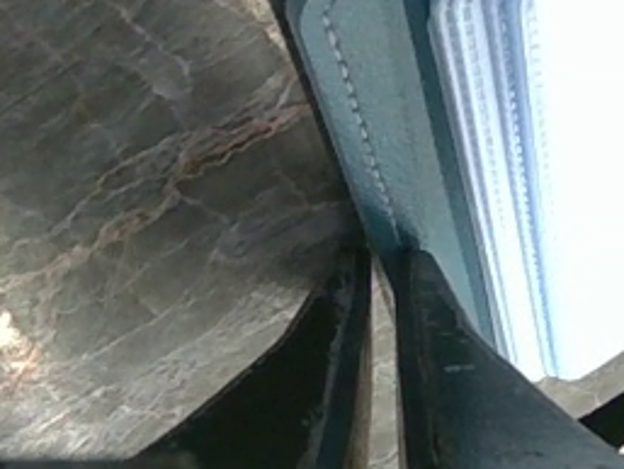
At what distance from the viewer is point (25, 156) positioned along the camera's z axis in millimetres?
109

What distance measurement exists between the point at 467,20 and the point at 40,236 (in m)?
0.05

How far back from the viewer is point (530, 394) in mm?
94

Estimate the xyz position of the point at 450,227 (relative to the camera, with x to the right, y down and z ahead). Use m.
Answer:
(0.019, -0.001, 0.143)

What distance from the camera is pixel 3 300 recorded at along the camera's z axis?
0.12m

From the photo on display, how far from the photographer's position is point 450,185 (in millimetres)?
135

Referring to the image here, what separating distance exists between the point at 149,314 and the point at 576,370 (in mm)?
76

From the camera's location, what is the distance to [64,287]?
0.415 feet

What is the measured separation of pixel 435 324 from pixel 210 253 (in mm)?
35

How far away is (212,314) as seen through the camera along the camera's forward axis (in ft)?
0.47

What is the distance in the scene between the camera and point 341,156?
0.419 ft

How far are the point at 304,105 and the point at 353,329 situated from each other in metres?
0.03

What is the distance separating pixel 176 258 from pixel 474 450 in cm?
6.0

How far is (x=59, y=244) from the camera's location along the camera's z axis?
12.1 centimetres

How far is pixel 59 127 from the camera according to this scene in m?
0.11

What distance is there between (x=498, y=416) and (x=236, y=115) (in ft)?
0.16

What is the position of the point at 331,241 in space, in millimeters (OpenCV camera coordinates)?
(3, 1, 144)

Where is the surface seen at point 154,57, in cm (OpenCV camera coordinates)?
(-1.6, -1.8, 10.7)
